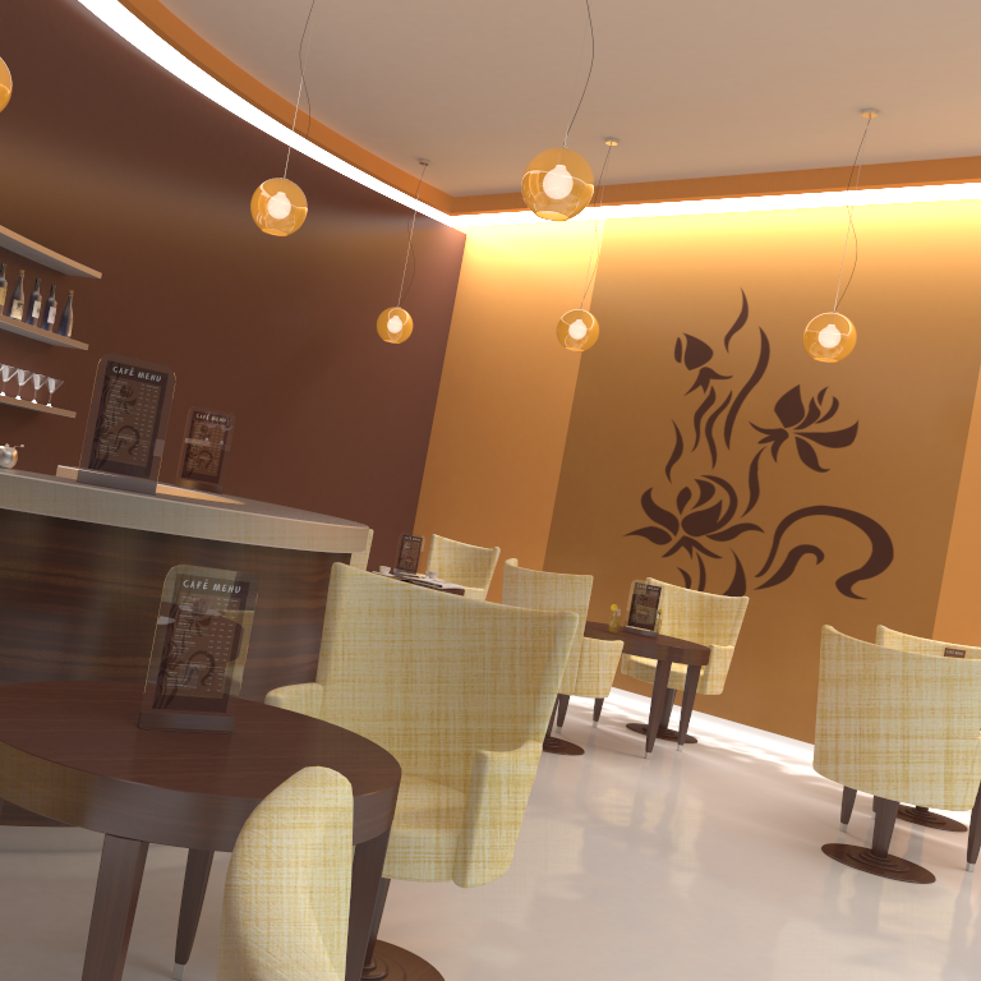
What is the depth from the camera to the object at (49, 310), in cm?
673.3
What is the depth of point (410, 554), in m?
8.355
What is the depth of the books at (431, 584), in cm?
814.9
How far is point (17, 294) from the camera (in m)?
6.388
